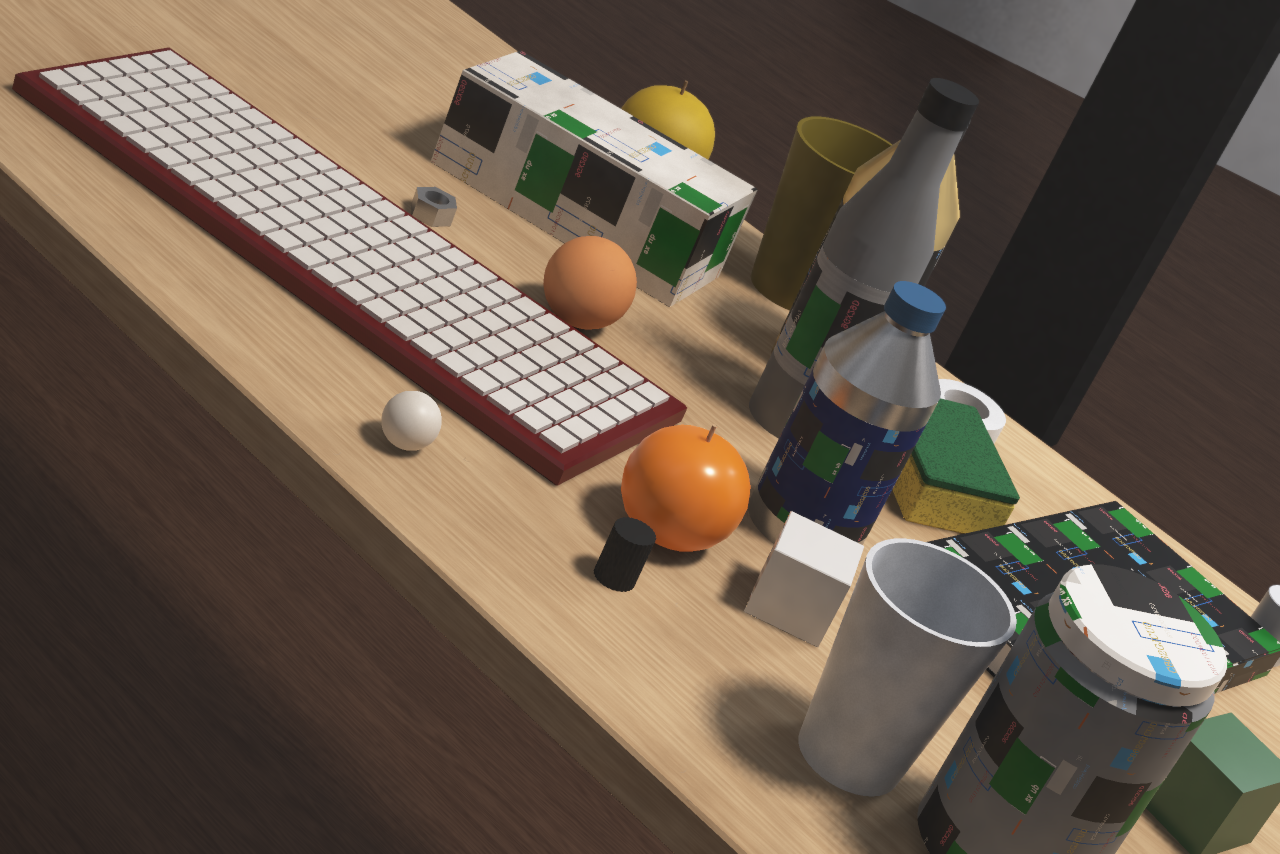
Checking: how far is the bottle @ (x=855, y=421) from the jar @ (x=1077, y=721)? Answer in a sentence. Answer: Measured in 3D, the distance from the bottle @ (x=855, y=421) to the jar @ (x=1077, y=721) is 25cm.
Depth reading at the bottle @ (x=855, y=421)? Answer in a sentence. Answer: From the viewpoint of this photo, the bottle @ (x=855, y=421) is 110cm away.
Would you say the jar @ (x=1077, y=721) sits under 200cm away from the camera? Answer: yes
distance from camera to the spot at (x=907, y=447)? Tell me briefly. Answer: The camera depth at the spot at (x=907, y=447) is 112cm.
